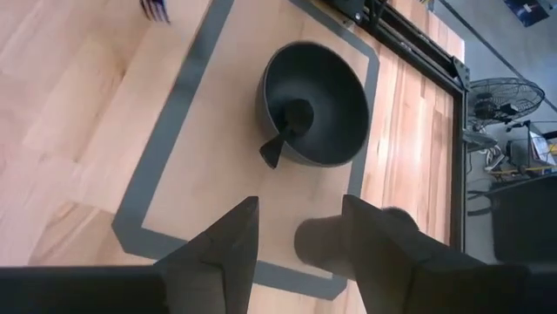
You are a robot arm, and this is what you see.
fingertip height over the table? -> Approximately 0.220 metres
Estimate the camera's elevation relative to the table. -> Approximately 0.312 metres
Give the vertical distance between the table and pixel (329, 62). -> Approximately 0.063 metres
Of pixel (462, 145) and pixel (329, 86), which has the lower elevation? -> Pixel (462, 145)
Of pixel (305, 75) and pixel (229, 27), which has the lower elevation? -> Pixel (229, 27)
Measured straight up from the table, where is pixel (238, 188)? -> Approximately 0.000 metres
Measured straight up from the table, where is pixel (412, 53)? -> Approximately 0.016 metres
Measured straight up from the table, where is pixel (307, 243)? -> Approximately 0.031 metres
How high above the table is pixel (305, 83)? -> Approximately 0.025 metres
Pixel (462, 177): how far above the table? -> Approximately 0.015 metres
